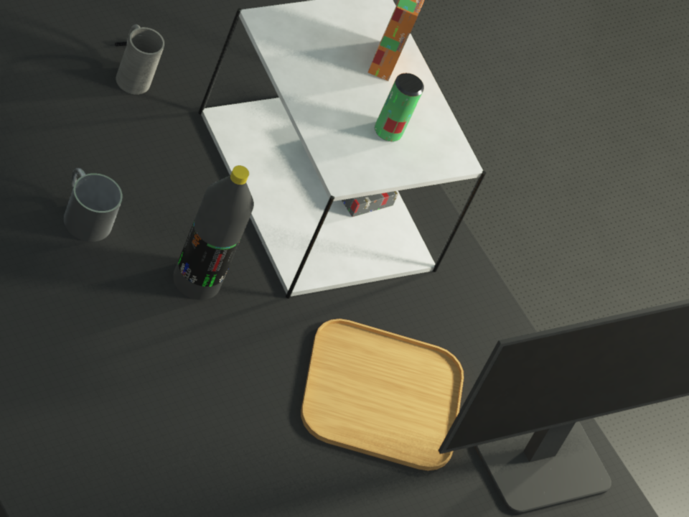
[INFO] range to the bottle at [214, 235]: 5.13 m
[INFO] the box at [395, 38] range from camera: 5.24 m
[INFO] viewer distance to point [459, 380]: 5.32 m
